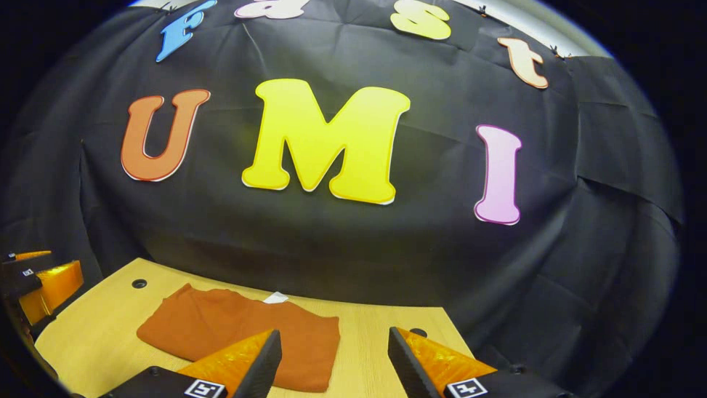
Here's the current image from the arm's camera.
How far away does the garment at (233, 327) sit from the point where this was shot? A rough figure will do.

The camera is 40 cm from the garment at (233, 327).

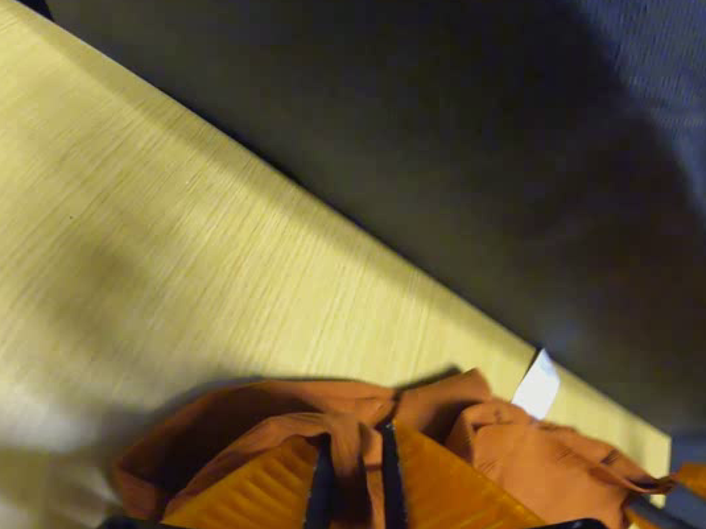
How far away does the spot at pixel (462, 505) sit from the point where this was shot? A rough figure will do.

The camera is 8 cm from the spot at pixel (462, 505).

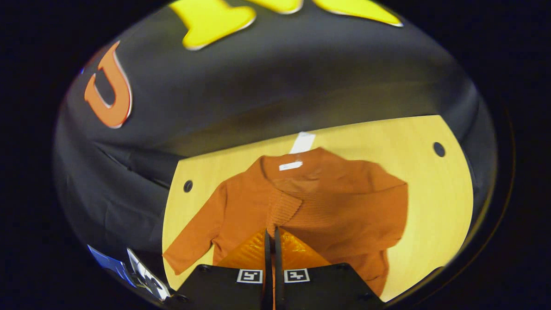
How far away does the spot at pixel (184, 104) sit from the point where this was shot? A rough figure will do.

The camera is 26 cm from the spot at pixel (184, 104).

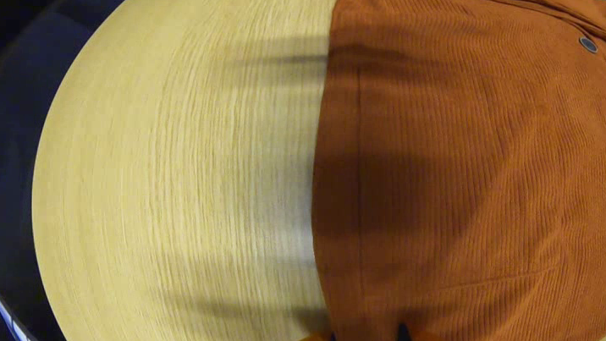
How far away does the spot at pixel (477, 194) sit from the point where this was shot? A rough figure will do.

The camera is 11 cm from the spot at pixel (477, 194).

